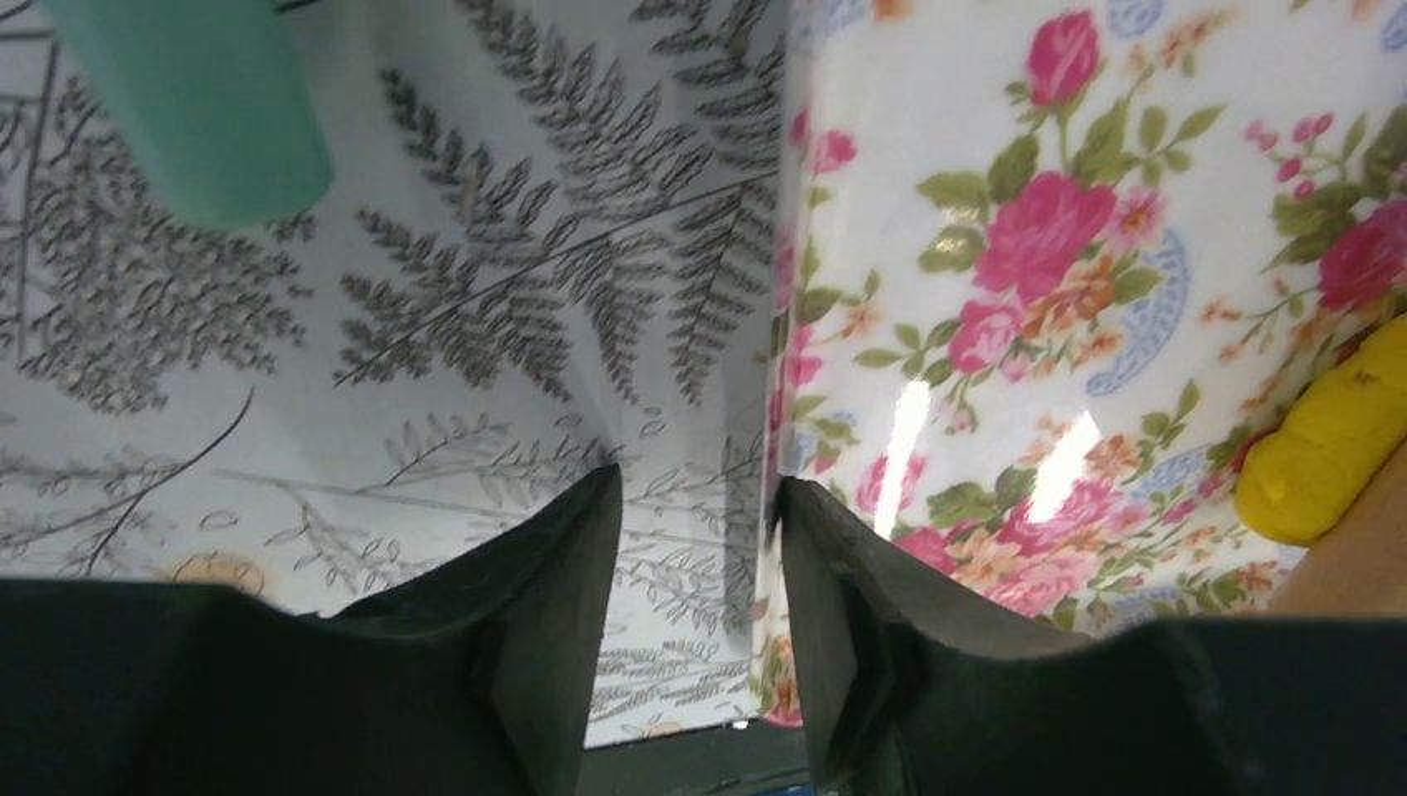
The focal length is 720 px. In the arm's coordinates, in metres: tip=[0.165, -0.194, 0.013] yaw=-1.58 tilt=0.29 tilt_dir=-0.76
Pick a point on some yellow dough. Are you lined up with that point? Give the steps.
Yellow dough: pixel (1311, 465)
Where the gripper would land: (691, 476)
Error right in the image ≈ 0.142 m
Error up in the image ≈ -0.005 m
Image right, in the arm's axes = (cos(yaw), sin(yaw)) = (cos(-1.58), sin(-1.58)) = (-0.009, -1.000)
Image up, in the arm's axes = (-sin(yaw), cos(yaw)) = (1.000, -0.009)
Move = error right × image right + error up × image up = 0.142 × (-0.009, -1.000) + (-0.005) × (1.000, -0.009) = (-0.006, -0.142) m
Goal = tip + move = (0.165, -0.194) + (-0.006, -0.142) = (0.159, -0.336) m
Length of the move = √((-0.006)² + (-0.142)²) = 0.142 m
Lined up (within 0.02 m)? 0.142 ≥ 0.02, so no
